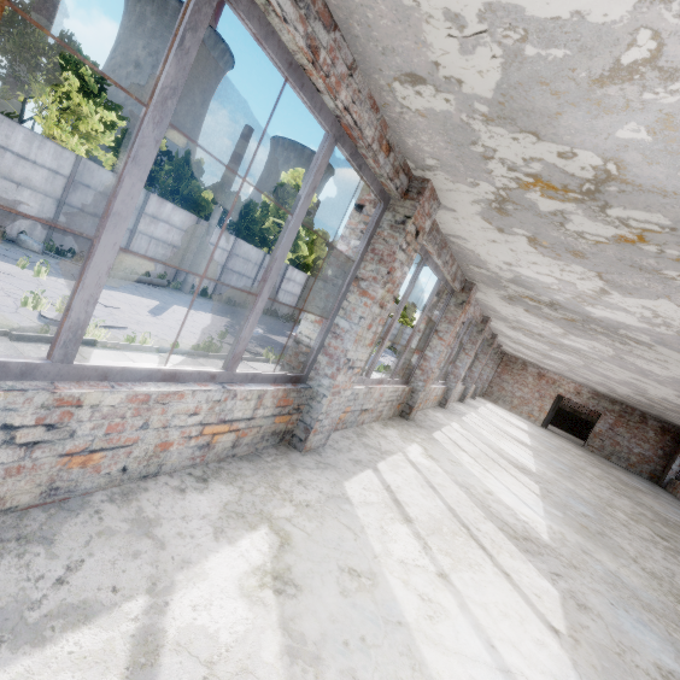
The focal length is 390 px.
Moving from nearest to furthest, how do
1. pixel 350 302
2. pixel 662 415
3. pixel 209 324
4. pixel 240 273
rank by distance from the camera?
pixel 350 302
pixel 209 324
pixel 662 415
pixel 240 273

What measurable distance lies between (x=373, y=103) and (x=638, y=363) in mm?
8725

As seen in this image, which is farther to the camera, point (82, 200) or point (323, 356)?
point (82, 200)

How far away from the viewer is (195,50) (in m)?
1.83

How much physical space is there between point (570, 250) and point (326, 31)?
325cm

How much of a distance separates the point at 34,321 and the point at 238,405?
6.80 metres

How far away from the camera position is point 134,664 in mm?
1556

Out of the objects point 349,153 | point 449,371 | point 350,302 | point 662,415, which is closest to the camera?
point 349,153

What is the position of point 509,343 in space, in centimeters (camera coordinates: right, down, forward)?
(755, 13, 1745)

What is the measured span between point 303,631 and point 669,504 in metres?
18.6

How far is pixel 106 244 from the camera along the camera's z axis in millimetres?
1873

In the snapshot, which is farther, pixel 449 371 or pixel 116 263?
pixel 116 263

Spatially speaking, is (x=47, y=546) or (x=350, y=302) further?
(x=350, y=302)

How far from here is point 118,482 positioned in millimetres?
2460

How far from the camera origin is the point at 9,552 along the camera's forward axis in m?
1.75

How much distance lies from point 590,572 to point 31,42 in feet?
76.8

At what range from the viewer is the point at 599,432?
73.4ft

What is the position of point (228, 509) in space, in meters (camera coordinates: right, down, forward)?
(-0.81, 1.22, 2.76)

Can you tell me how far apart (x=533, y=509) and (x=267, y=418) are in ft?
16.2

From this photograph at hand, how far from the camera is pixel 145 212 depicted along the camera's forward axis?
17.0 meters

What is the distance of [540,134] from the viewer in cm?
252

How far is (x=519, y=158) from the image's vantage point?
2.89 meters

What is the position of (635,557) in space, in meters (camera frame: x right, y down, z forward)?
(4.67, 3.44, 6.24)
